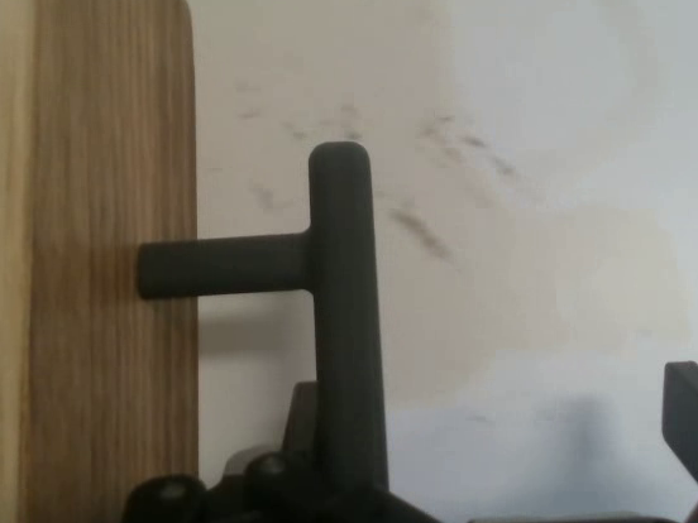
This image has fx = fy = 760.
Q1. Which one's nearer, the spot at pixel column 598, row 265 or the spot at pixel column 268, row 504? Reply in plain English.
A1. Between the spot at pixel column 598, row 265 and the spot at pixel column 268, row 504, the one that comes first in depth is the spot at pixel column 268, row 504.

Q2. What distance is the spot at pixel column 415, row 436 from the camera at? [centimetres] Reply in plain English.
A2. The depth of the spot at pixel column 415, row 436 is 23.5cm.

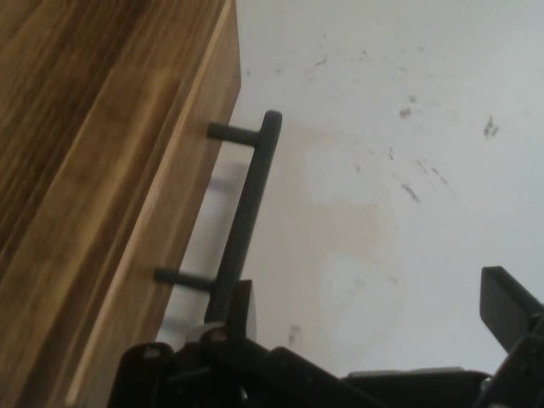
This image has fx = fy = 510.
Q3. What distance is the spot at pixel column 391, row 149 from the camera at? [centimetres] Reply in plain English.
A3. The depth of the spot at pixel column 391, row 149 is 48.7cm.

